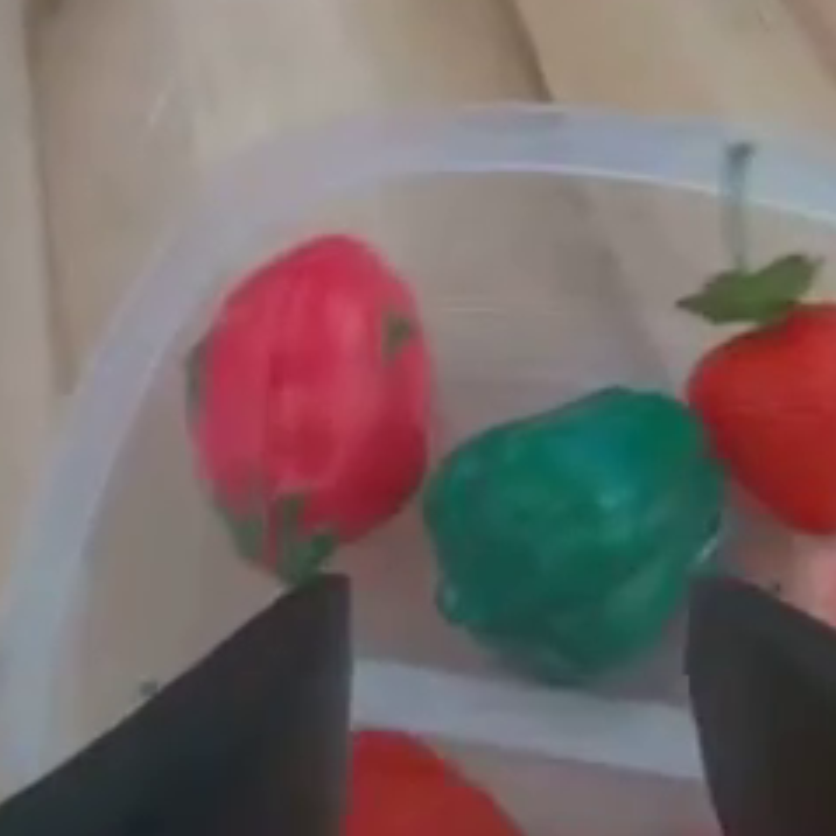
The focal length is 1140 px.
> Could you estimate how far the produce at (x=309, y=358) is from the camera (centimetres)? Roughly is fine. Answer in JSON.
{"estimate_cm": 21}
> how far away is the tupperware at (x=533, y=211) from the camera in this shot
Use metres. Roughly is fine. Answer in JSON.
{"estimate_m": 0.27}
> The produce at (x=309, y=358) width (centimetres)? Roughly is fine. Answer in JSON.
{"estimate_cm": 5}
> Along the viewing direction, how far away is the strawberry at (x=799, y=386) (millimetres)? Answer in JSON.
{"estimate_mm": 200}
